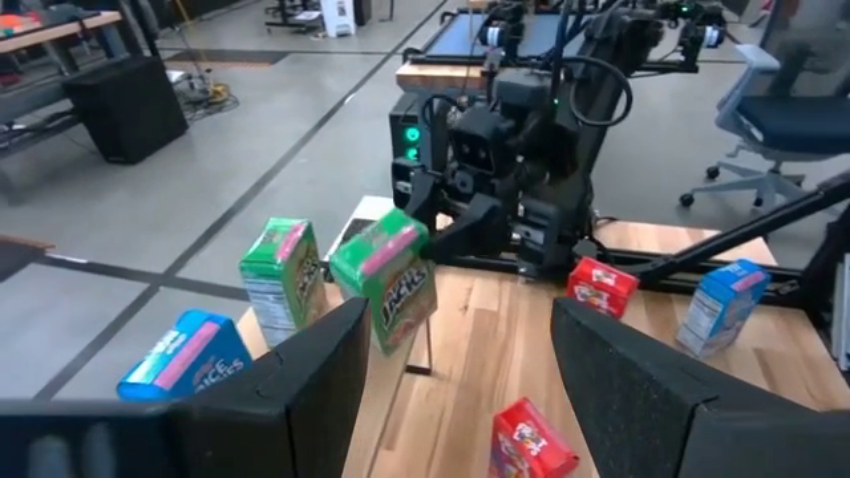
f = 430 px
Tell me which is closer to the gripper's fingertips, the red box seen at (529, 452) or the blue box seen at (199, 353). The blue box
one word, left or right: which side of the green box seen at (379, 270) is the red box seen at (529, 452) on in the picture? Right
Does 3.3 inches of forward motion undershoot the green box seen at (379, 270), in terms of where the gripper's fingertips end up? (Y/N) Y
Relative to the photo, should the red box seen at (529, 452) be pushed down or up so it arrives at the green box seen at (379, 270)? Up
